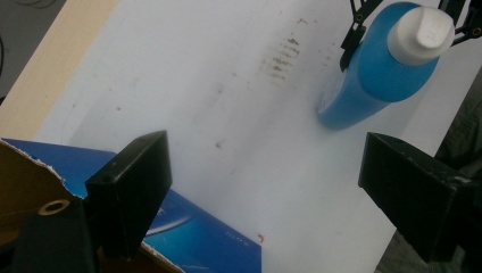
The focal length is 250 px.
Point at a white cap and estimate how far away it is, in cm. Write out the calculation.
Position in the image: (422, 33)
Edge pixels: (402, 17), (439, 54)
Size in the image = √((439 − 402)² + (54 − 17)²) = 52 px
Physical size ≈ 3.1 cm
Depth = focal length × physical size / size in the image = 250 × 3.1 / 52 = 14.9 cm
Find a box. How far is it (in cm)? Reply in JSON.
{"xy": [191, 243], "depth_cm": 21.7}
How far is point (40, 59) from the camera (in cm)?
38.5
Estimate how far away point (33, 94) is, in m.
0.380
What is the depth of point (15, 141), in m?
0.203
